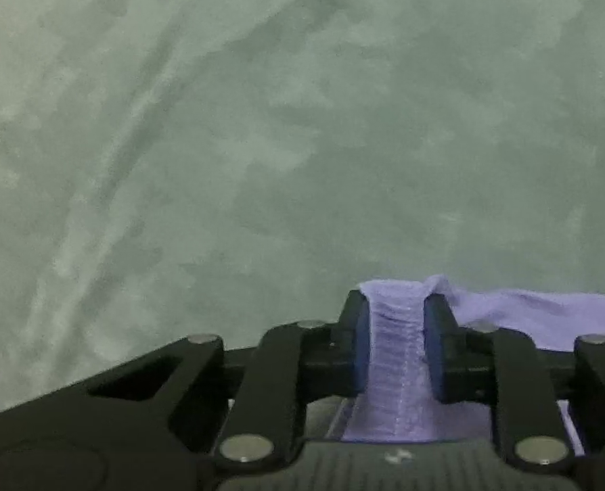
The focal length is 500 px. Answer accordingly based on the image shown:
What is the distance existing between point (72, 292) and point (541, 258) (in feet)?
0.701

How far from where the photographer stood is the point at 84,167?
26.4 centimetres

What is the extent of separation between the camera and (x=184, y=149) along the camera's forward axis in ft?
0.813

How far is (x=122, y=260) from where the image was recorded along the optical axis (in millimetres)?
230

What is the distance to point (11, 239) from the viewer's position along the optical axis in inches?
10.17

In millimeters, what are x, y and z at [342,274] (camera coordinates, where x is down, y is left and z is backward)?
(12, -16, -200)

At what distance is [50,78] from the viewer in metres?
0.313

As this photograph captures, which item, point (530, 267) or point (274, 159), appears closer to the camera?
point (530, 267)

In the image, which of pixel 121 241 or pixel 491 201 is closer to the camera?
pixel 491 201

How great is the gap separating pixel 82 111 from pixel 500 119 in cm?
24.2

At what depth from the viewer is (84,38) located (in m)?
0.322

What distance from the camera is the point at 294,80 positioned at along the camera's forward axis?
24.9 cm

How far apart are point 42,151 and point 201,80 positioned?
113mm

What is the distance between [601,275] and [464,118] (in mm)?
94

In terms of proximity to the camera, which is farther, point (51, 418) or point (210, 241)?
point (210, 241)

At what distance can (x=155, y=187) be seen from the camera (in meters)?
0.242

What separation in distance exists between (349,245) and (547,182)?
0.288 ft

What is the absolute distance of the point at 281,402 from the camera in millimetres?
75

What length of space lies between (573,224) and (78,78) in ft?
1.003

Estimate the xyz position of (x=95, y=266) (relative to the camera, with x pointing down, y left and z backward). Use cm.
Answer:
(1.3, 10.2, -23.2)

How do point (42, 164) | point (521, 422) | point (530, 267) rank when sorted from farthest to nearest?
1. point (42, 164)
2. point (530, 267)
3. point (521, 422)

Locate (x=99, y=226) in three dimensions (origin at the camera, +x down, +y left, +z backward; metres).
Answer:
(-0.007, 0.104, -0.242)

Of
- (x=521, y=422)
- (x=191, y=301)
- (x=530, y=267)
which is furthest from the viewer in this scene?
(x=191, y=301)
